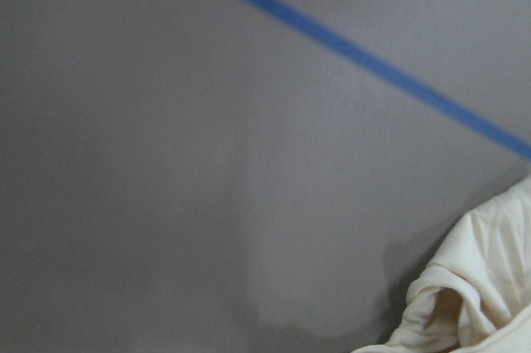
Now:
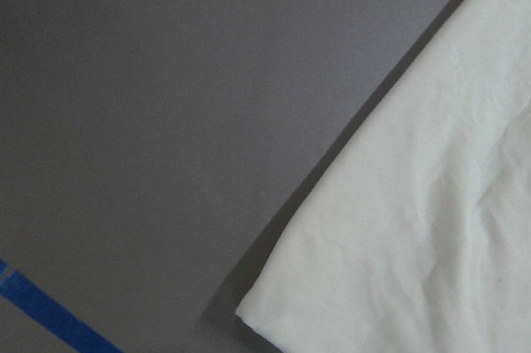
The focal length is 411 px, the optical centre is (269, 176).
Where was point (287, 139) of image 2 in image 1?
out of view
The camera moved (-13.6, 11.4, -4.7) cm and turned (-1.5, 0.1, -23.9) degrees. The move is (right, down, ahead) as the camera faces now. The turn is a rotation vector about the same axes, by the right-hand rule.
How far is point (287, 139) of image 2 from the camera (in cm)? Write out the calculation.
Match in image 1: out of view, so can't triangulate
Depth by eye: about 19.3 cm
